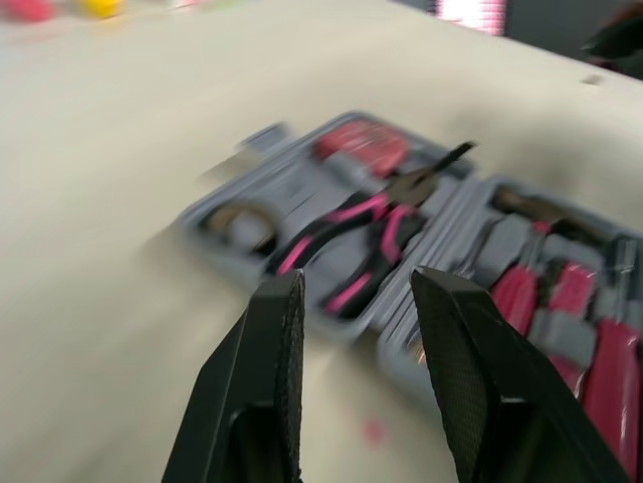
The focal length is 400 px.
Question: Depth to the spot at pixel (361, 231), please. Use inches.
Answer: About 9.3 in.

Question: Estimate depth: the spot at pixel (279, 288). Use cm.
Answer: About 8.5 cm.

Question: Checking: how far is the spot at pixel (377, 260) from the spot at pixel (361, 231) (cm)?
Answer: About 2.4 cm.

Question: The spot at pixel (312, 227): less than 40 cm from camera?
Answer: Yep.

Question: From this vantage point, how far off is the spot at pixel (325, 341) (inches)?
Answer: About 7.5 in.

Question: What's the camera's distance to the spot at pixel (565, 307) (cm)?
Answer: About 21.7 cm.

